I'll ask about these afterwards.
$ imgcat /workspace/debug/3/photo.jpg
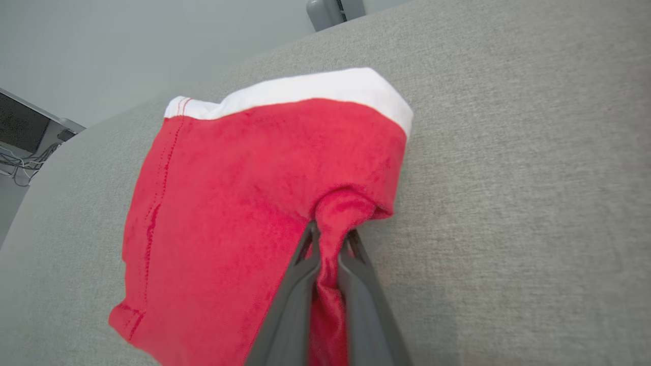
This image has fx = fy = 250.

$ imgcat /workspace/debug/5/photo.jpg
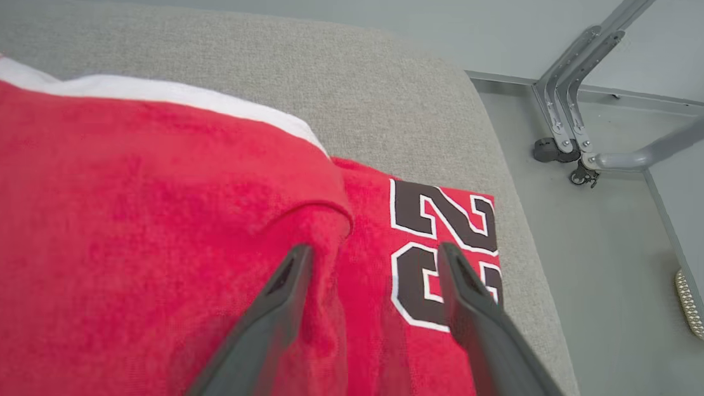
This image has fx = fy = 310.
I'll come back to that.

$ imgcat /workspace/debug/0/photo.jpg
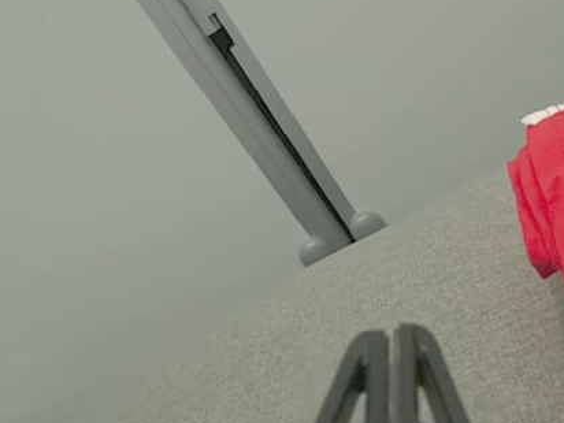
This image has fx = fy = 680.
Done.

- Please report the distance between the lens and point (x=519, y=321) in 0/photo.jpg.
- 10.5 in
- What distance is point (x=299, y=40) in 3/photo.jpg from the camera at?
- 10.1 in
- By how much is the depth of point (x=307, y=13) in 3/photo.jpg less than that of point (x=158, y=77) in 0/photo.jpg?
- 9.4 in
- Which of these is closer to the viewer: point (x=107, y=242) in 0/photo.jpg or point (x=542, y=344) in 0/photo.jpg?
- point (x=542, y=344) in 0/photo.jpg
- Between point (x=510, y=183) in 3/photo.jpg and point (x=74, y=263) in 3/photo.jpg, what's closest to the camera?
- point (x=510, y=183) in 3/photo.jpg
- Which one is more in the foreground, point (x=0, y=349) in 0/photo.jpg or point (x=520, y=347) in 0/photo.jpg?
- point (x=520, y=347) in 0/photo.jpg
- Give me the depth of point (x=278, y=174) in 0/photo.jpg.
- 31.0 in
